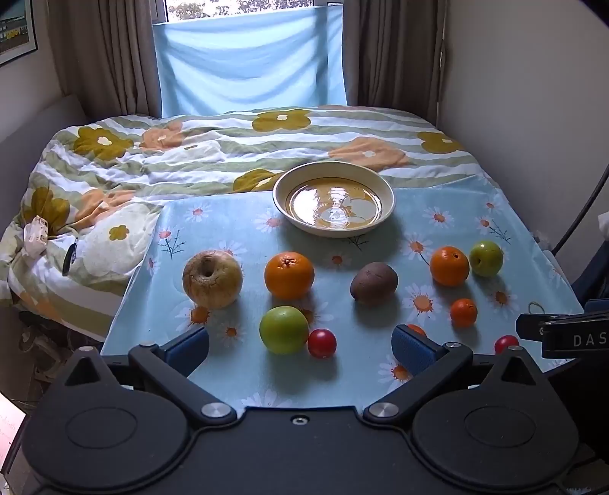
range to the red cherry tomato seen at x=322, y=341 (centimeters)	29.0
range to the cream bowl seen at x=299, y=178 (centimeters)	50.2
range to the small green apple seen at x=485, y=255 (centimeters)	33.6
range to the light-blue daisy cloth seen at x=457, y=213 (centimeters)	45.9
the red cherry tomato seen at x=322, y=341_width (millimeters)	31
